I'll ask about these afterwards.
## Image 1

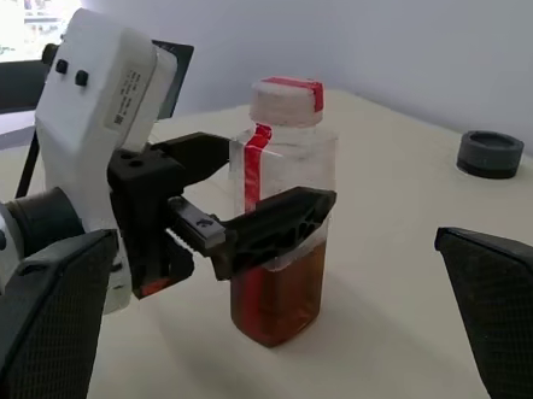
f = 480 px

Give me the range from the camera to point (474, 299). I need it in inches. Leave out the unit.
3.6
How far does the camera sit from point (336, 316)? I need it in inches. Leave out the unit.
12.8
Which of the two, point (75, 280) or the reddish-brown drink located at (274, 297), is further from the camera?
reddish-brown drink located at (274, 297)
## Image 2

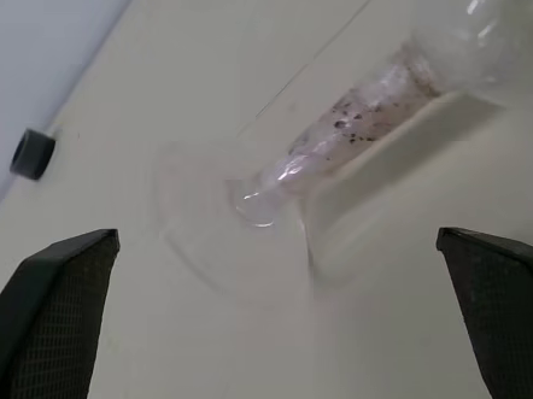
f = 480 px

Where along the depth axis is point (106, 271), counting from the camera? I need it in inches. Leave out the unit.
3.6
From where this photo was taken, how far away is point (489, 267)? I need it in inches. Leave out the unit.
3.4
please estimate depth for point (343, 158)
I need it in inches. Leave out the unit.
5.8
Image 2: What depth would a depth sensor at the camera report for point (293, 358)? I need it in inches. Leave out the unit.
6.6
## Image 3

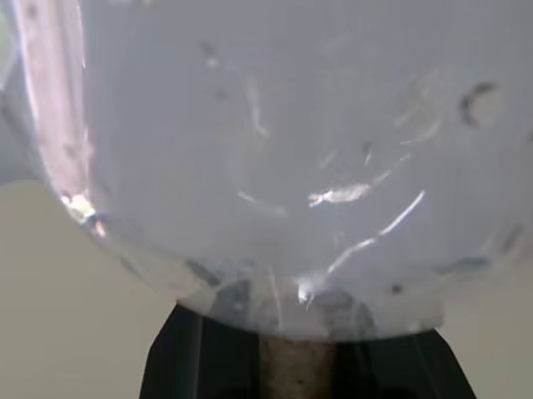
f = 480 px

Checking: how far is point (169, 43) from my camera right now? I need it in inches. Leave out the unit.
2.7
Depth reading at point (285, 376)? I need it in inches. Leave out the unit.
2.7
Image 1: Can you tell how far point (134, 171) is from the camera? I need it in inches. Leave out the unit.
7.1
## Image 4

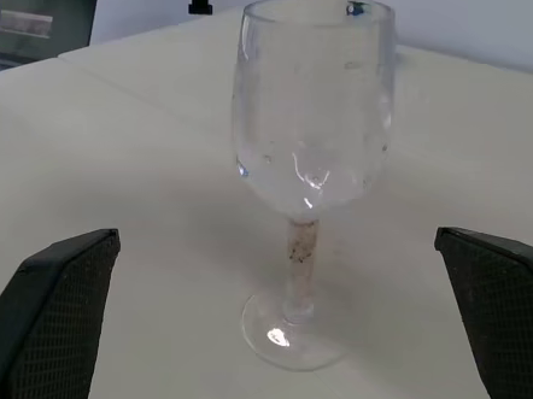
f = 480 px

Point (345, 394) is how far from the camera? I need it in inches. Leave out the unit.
9.4
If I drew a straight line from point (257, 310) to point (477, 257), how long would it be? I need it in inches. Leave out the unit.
8.0
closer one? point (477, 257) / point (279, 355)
point (477, 257)
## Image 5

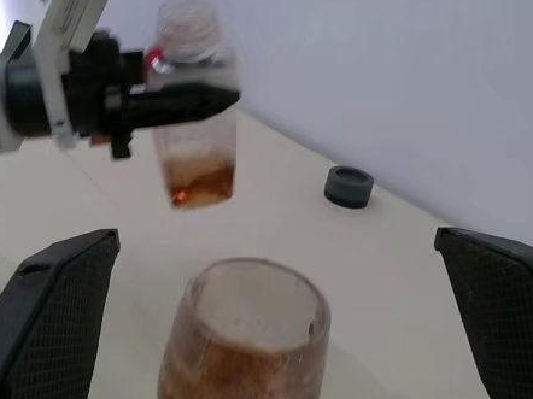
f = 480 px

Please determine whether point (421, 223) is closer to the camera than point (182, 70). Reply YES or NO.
NO.
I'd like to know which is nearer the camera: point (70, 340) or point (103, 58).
point (70, 340)
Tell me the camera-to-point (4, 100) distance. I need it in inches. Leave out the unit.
10.5
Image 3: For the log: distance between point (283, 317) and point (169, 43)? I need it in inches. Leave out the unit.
1.7
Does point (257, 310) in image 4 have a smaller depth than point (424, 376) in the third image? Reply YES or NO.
NO.
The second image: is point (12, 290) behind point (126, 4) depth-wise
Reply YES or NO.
NO.
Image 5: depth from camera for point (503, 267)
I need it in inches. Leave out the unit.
3.2
